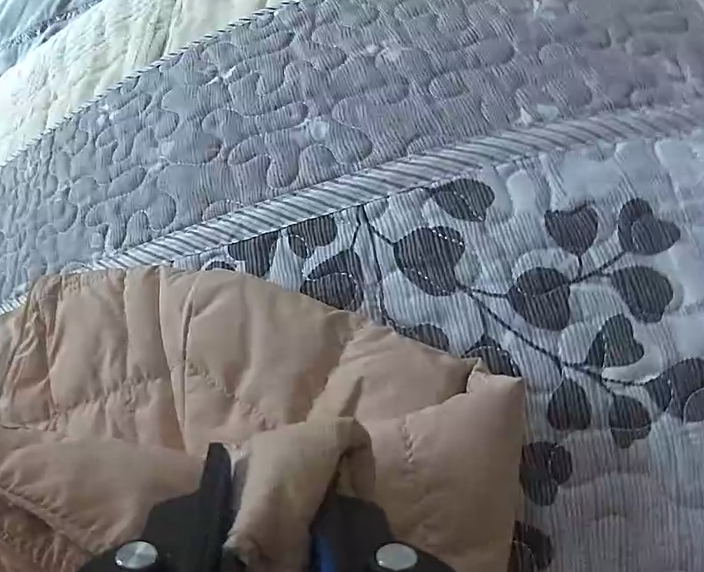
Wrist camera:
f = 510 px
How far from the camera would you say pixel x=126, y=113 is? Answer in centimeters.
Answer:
31.1 cm
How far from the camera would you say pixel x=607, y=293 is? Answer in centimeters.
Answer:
16.6 cm
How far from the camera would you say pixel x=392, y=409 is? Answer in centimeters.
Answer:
15.6 cm
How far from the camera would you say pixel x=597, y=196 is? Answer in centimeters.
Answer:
18.1 cm
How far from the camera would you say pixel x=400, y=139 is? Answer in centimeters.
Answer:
22.2 cm
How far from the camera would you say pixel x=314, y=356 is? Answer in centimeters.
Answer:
17.4 cm
